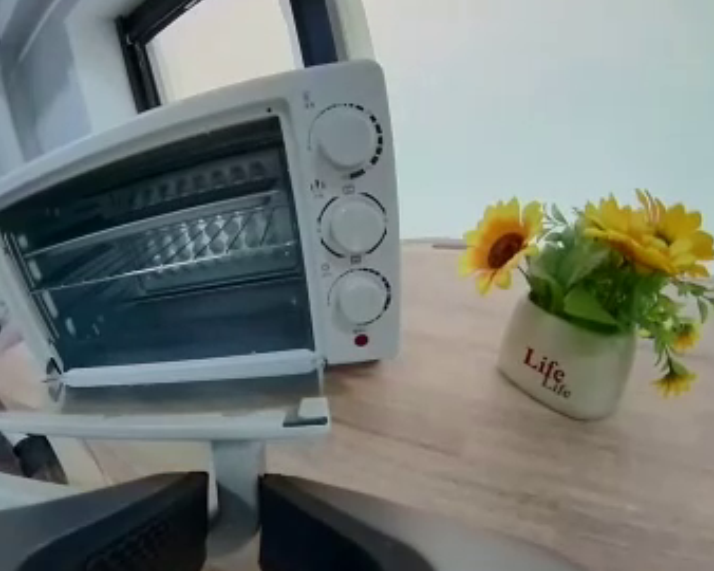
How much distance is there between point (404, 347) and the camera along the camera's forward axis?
1.213 ft

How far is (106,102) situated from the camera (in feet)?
3.137

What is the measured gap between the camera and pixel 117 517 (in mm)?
49

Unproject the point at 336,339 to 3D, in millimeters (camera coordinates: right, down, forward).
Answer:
(-17, 49, 294)

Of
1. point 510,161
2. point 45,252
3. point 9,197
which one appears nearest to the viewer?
point 9,197

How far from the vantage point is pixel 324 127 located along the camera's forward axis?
219 millimetres

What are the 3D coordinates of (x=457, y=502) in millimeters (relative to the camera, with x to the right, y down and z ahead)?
(78, 142, 200)

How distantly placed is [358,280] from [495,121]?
2.708ft

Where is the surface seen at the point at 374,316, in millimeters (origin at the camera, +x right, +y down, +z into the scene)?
(16, 26, 279)

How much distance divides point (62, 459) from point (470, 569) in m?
0.339

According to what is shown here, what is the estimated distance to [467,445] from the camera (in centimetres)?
24.5

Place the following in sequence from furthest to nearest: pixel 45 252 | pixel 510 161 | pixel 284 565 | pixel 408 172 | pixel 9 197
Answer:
pixel 408 172, pixel 510 161, pixel 45 252, pixel 9 197, pixel 284 565

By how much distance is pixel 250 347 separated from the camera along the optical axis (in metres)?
0.318

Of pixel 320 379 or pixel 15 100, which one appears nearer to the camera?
pixel 320 379

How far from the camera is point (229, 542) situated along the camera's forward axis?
85 millimetres

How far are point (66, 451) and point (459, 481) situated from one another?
351mm

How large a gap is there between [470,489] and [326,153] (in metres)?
0.255

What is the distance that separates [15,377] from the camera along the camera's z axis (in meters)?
0.290

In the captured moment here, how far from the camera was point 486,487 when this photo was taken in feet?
0.690

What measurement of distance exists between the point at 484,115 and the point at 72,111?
1.533 meters

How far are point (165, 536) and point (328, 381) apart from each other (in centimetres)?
25.7

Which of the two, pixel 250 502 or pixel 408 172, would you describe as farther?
pixel 408 172

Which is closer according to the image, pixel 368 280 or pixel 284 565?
pixel 284 565
